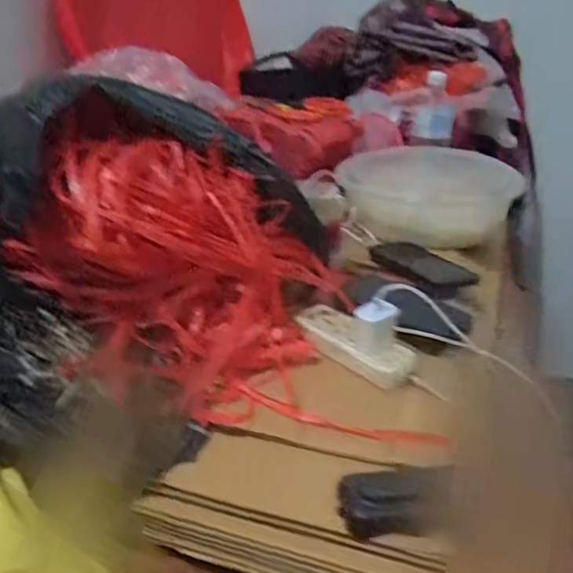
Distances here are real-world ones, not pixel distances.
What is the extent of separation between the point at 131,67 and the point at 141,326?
28.70 inches

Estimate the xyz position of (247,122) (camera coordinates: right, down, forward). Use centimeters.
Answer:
(-7.5, -31.5, 109.9)

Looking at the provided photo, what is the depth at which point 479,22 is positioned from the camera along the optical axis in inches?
56.65

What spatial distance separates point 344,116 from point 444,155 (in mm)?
212

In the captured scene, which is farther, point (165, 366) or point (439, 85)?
point (439, 85)

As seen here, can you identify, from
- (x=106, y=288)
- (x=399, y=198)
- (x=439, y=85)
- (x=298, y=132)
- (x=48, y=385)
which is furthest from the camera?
(x=439, y=85)

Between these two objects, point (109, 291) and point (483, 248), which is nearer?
point (109, 291)

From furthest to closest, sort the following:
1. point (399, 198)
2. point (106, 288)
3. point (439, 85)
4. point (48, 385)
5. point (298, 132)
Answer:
point (439, 85) → point (298, 132) → point (399, 198) → point (106, 288) → point (48, 385)

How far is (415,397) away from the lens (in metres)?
0.569

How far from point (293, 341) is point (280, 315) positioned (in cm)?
3.3

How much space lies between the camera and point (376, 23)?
1.271 m

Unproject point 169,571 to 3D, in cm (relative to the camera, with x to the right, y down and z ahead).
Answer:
(-9.7, 23.6, 47.4)

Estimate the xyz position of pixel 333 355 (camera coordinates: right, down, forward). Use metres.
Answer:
(0.051, 0.074, 0.615)

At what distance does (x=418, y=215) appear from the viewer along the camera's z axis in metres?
0.866

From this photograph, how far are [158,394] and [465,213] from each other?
54.2 centimetres

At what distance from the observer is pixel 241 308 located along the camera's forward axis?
0.592 metres

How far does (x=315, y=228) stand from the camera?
66.9 cm

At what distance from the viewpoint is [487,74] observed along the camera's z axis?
52.38 inches

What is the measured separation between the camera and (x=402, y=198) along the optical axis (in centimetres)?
85.9

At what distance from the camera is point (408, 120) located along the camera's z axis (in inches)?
46.81

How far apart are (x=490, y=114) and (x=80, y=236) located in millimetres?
1144

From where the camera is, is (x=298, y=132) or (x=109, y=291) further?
(x=298, y=132)

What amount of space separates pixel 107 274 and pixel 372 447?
11.61 inches
